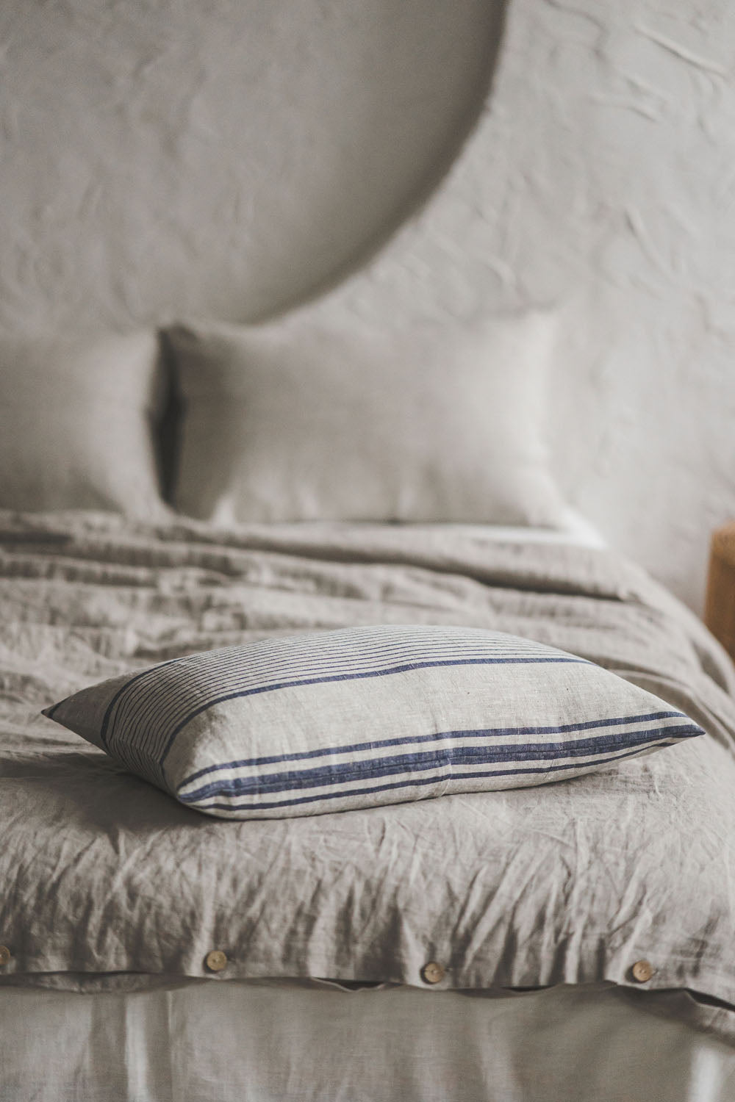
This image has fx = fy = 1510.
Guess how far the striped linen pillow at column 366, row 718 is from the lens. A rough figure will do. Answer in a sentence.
The z-distance from the camera to the striped linen pillow at column 366, row 718 is 1.6 metres.
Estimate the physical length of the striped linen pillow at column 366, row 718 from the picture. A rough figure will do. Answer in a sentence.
Tip to tip, the striped linen pillow at column 366, row 718 measures about 0.7 metres.
